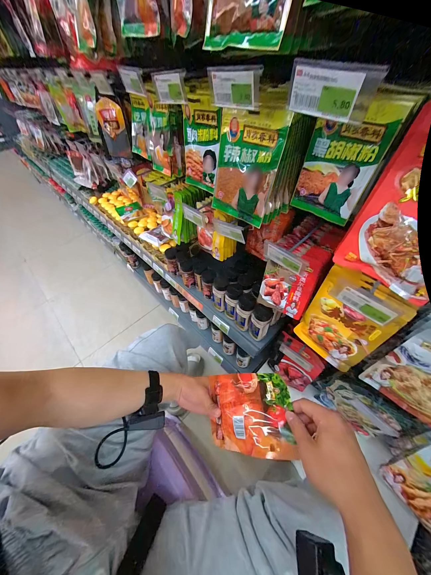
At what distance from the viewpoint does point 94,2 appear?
1.656 ft

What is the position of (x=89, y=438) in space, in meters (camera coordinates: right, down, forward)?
(-0.235, 0.281, 0.373)

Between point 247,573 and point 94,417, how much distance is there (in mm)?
312

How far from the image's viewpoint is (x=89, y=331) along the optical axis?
4.545 ft

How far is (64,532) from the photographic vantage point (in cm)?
27.5

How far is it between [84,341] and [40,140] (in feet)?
5.455

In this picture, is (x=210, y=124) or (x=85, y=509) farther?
(x=210, y=124)

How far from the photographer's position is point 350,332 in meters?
0.444

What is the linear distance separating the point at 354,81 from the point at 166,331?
554 millimetres

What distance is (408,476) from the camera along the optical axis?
0.516 meters

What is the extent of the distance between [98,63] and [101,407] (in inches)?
35.80

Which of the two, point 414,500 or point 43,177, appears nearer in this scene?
point 414,500

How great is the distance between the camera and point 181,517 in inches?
13.65

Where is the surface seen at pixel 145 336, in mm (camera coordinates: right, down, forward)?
(-189, 132, 539)

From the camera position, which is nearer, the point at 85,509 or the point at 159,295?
the point at 85,509

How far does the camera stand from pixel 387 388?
449mm

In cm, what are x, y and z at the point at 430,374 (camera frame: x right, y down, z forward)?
(40.2, 16.1, 37.3)

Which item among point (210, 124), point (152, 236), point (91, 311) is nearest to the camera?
point (210, 124)

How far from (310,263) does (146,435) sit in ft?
1.719

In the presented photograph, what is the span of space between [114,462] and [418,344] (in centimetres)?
60.1

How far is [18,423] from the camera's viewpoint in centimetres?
28.6

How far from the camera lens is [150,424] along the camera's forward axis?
40.5 cm

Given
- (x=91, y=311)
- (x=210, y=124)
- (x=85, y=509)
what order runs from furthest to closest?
(x=91, y=311) > (x=210, y=124) > (x=85, y=509)
